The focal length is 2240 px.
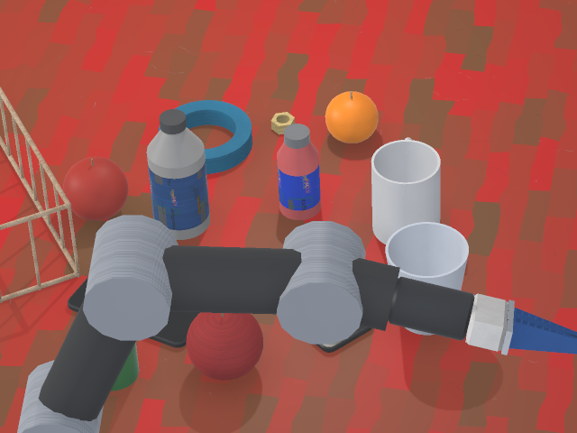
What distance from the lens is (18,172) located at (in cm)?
271.2

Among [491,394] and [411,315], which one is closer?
[411,315]

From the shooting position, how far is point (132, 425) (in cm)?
239.7

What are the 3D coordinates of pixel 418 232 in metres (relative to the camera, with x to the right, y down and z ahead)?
(0.144, 0.017, 2.478)

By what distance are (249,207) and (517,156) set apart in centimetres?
33.2

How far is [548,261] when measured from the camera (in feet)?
8.414

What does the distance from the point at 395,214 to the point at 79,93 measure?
49.9cm

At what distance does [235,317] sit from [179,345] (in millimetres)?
101

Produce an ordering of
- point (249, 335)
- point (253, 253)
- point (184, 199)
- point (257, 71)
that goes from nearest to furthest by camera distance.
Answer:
1. point (253, 253)
2. point (249, 335)
3. point (184, 199)
4. point (257, 71)

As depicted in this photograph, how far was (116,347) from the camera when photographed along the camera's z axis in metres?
2.130

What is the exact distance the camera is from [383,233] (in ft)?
8.490

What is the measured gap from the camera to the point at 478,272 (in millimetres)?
2555

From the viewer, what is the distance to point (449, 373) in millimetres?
2435

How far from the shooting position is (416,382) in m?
2.427

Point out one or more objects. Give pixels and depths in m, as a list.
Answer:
- bottle (298,174): 2.589 m
- mug (404,186): 2.527 m

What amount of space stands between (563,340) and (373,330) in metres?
0.405

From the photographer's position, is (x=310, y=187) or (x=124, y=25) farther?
(x=124, y=25)

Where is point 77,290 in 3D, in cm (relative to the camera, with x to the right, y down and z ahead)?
(-24.0, 8.5, 254.7)
